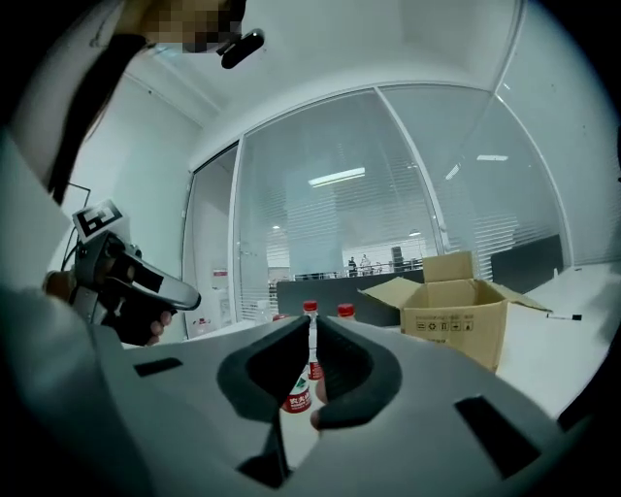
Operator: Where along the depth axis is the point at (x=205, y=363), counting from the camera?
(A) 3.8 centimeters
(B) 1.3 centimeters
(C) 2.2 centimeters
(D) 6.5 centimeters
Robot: A
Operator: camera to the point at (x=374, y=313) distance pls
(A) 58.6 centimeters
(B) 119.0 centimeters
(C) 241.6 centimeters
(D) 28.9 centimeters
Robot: A
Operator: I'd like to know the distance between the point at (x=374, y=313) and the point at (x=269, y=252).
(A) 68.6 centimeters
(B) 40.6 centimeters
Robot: A
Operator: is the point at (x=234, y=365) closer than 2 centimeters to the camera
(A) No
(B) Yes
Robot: A
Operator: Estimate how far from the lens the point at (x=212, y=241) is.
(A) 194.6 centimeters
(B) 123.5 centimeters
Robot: A
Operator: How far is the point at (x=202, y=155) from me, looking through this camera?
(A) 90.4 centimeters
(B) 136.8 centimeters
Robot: B
